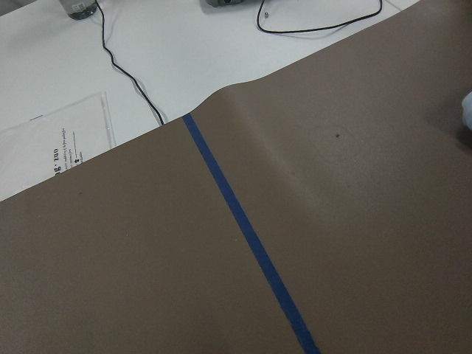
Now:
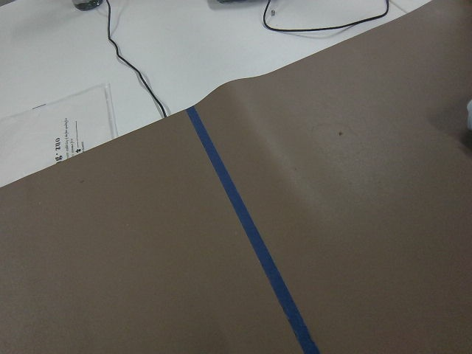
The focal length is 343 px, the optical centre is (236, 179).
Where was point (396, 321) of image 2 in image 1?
[399, 323]
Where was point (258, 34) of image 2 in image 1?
[252, 37]
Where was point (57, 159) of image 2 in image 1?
[55, 170]
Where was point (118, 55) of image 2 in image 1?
[113, 63]
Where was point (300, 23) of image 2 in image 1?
[294, 24]
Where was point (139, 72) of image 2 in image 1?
[135, 79]
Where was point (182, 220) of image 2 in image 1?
[182, 229]
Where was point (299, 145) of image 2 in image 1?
[296, 149]
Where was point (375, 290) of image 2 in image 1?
[378, 293]
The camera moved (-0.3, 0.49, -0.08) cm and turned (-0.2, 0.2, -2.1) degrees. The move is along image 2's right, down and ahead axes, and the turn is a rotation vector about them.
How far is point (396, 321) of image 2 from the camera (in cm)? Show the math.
Match in image 1: (399, 323)
Lens distortion: small
With the camera's turn undone = (399, 323) rotated by (0.2, -0.2, 2.1) degrees = (392, 327)
Parallax in y = 327 - 321 = 6 px, too small to triangulate
Depth ~ 24.1 cm
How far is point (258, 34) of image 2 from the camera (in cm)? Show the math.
Match in image 1: (252, 37)
Lens distortion: small
With the camera's turn undone = (252, 37) rotated by (0.2, -0.2, 2.1) degrees = (256, 36)
Parallax in x = 256 - 258 = -2 px, too small to triangulate
Depth ~ 60.7 cm
